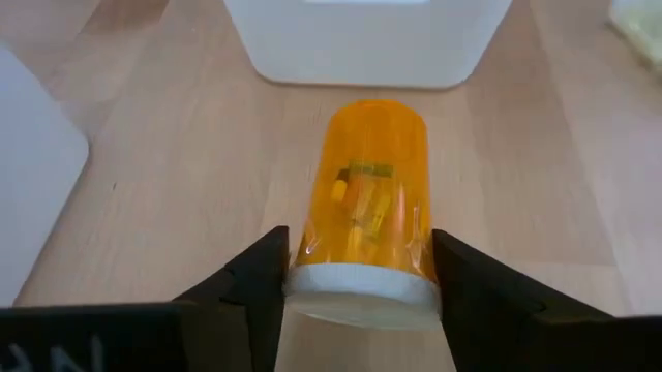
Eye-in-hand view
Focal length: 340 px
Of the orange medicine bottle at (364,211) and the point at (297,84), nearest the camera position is the orange medicine bottle at (364,211).
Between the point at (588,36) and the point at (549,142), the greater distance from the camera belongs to the point at (588,36).
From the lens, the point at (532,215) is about 0.138m away.
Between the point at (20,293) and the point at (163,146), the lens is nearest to the point at (20,293).
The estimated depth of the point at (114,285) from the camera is 0.129m.
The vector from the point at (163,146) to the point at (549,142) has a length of 0.185m.
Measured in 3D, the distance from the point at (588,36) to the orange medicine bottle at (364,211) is 0.197m.
